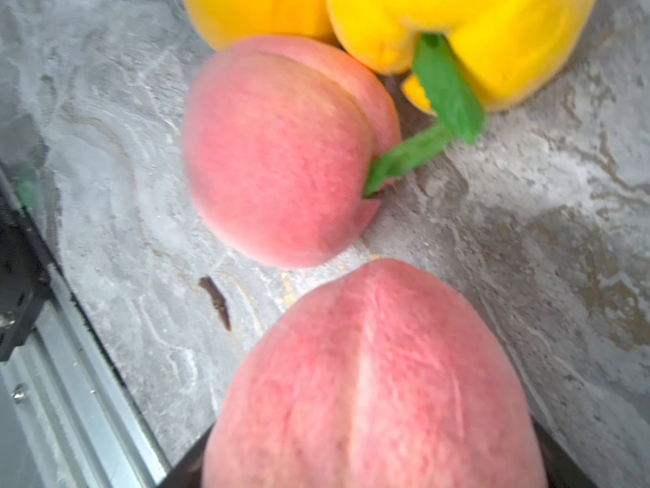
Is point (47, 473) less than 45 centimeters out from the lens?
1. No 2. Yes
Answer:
2
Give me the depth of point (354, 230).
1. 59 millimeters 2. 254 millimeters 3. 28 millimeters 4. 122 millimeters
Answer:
4
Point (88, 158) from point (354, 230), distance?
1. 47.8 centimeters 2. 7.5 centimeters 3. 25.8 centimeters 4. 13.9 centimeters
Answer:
3
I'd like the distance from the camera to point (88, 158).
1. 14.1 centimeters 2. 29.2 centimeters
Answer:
2
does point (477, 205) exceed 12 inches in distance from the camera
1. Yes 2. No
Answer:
2
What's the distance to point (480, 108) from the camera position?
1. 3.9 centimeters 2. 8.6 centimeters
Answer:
2
